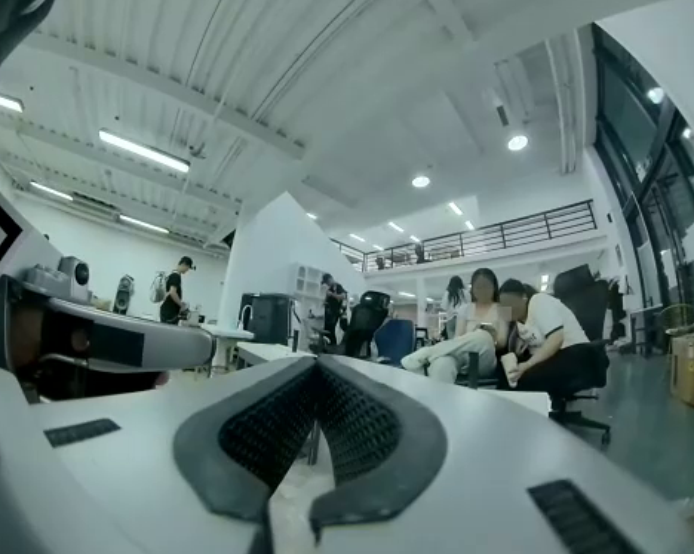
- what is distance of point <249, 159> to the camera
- That's 2.44 m.
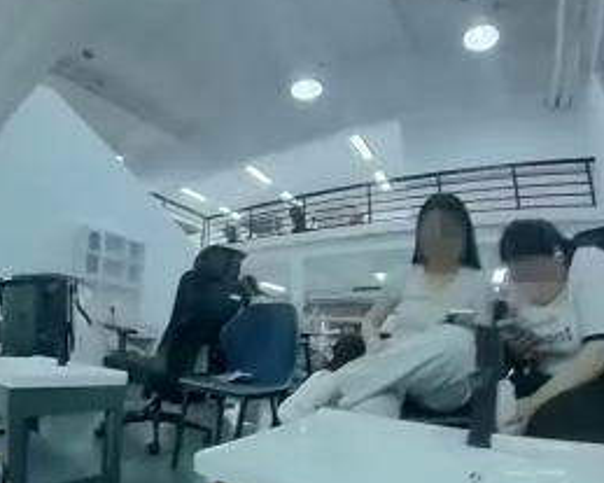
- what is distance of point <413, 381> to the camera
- That's 0.91 m.
